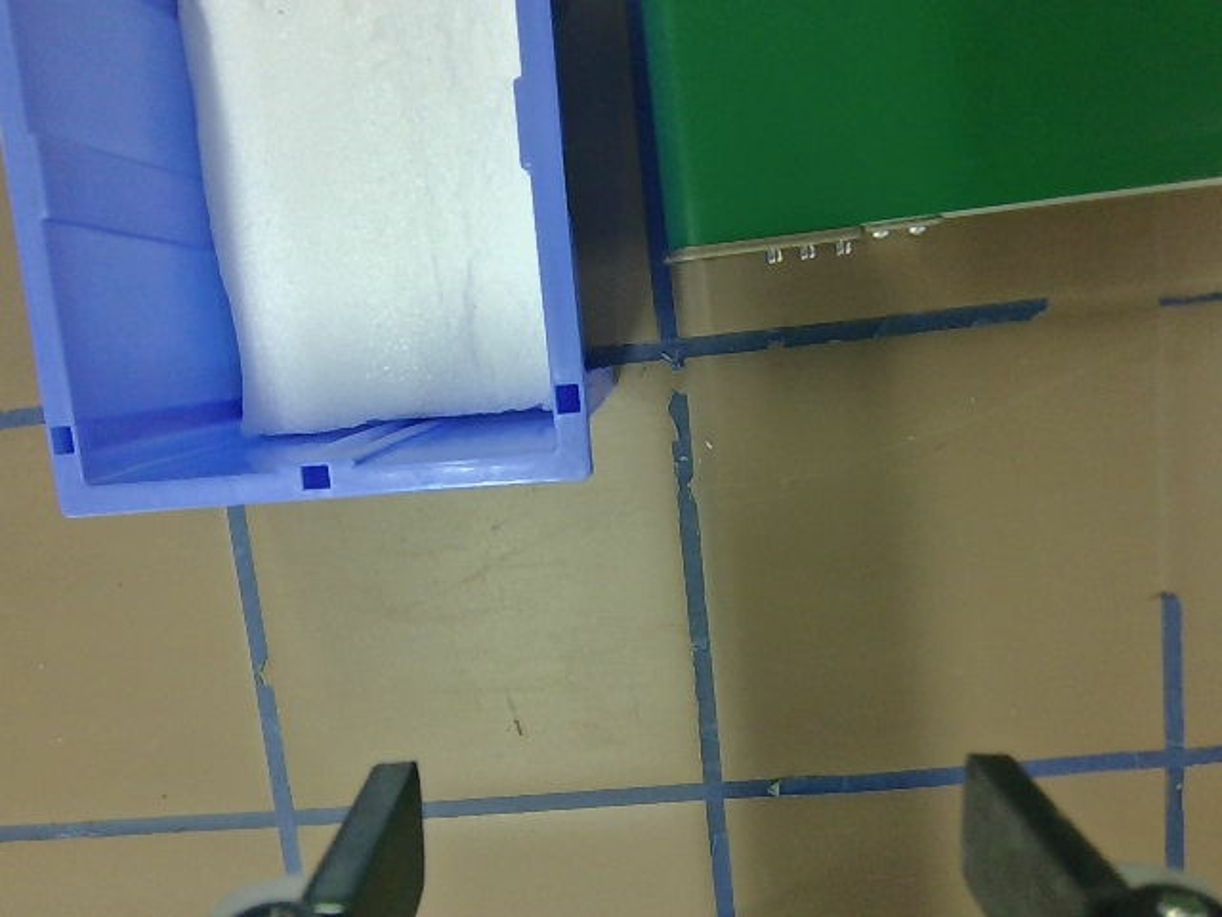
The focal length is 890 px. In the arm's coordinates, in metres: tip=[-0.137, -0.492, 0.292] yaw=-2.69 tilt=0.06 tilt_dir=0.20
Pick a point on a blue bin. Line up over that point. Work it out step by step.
Blue bin: at (128, 306)
Spot straight below the gripper: (677, 514)
Offset right in the picture ≈ -0.222 m
Offset up in the picture ≈ 0.106 m
Picture right, in the arm's axes = (cos(yaw), sin(yaw)) = (cos(-2.69), sin(-2.69)) = (-0.900, -0.436)
Picture up, in the arm's axes = (-sin(yaw), cos(yaw)) = (0.436, -0.900)
Move = offset right · picture right + offset up · picture up = -0.222 · (-0.900, -0.436) + 0.106 · (0.436, -0.900) = (0.246, 0.001) m
Goal = tip + move = (-0.137, -0.492) + (0.246, 0.001) = (0.109, -0.491) m
Distance to move = √(0.246² + 0.001²) = 0.246 m
Already lined up (within 0.02 m)? 0.246 ≥ 0.02, so no
